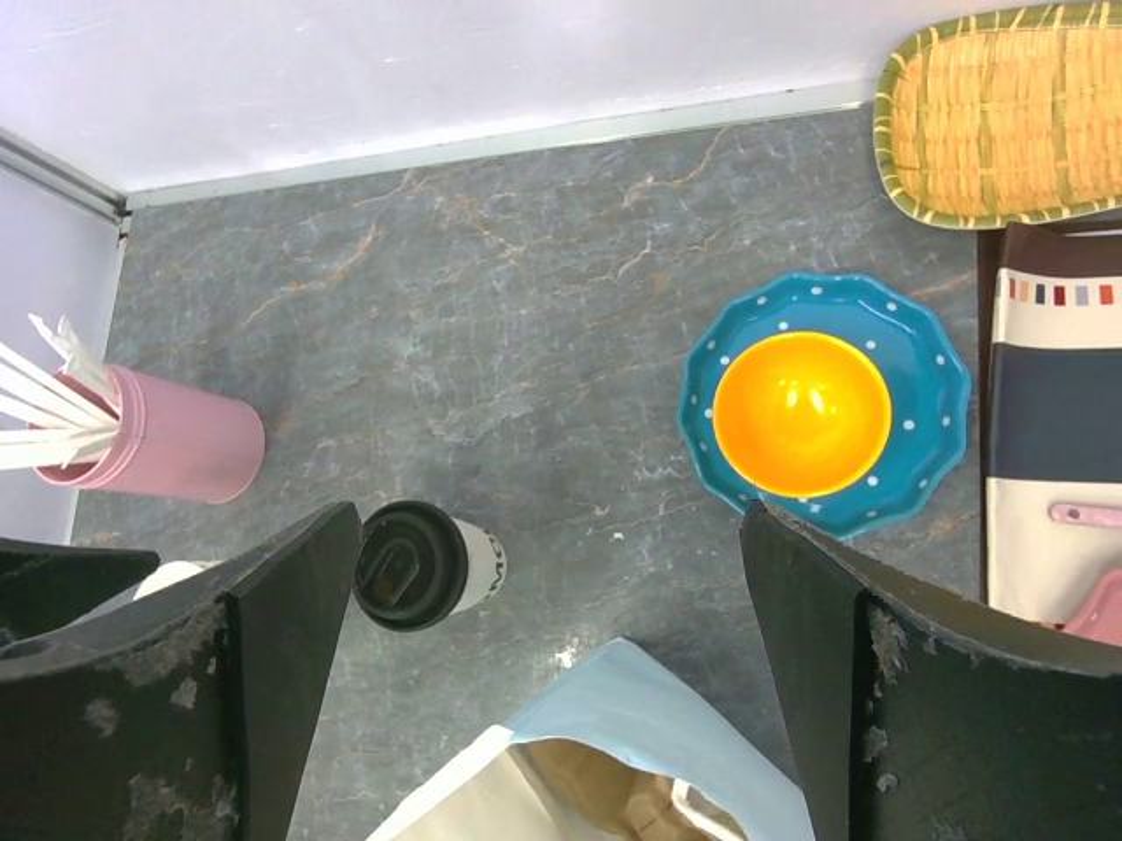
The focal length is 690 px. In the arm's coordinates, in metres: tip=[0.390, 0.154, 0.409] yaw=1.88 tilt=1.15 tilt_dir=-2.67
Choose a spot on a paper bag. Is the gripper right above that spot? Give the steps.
Paper bag: pixel (691, 775)
Where the gripper would land: (726, 575)
Error right in the picture ~ 0.006 m (measured parallel to the ground, though from here the point appears left of the landing spot)
Error up in the picture ~ -0.082 m
Picture right, in the arm's axes = (cos(yaw), sin(yaw)) = (cos(1.88), sin(1.88)) = (-0.304, 0.953)
Picture up, in the arm's axes = (-sin(yaw), cos(yaw)) = (-0.953, -0.304)
Move = error right * picture right + error up * picture up = 0.006 * (-0.304, 0.953) + (-0.082) * (-0.953, -0.304) = (0.076, 0.031) m
Goal = tip + move = (0.390, 0.154) + (0.076, 0.031) = (0.466, 0.185) m
Length of the move = sqrt(0.076**2 + 0.031**2) = 0.082 m
Lined up (within 0.02 m)? 0.082 >= 0.02, so no
